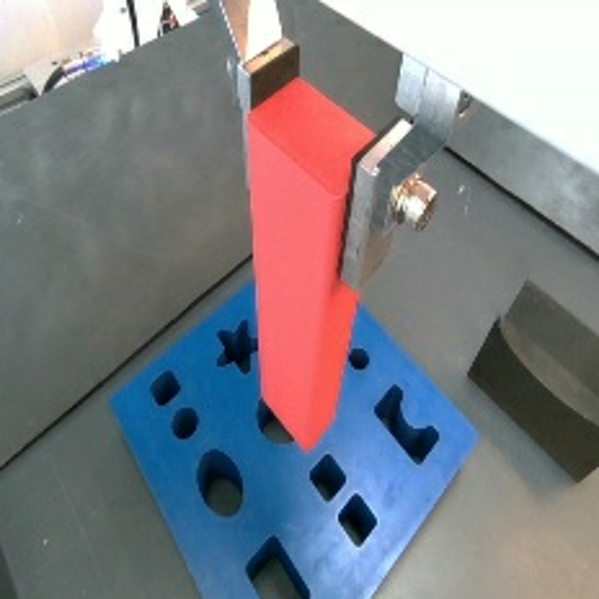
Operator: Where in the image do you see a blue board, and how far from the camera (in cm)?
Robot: x=197, y=494, 31.5 cm
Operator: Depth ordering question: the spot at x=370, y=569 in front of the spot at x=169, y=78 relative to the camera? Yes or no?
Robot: Yes.
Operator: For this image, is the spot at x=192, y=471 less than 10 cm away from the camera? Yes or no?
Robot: No.
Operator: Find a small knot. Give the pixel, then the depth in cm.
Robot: Small knot not found.
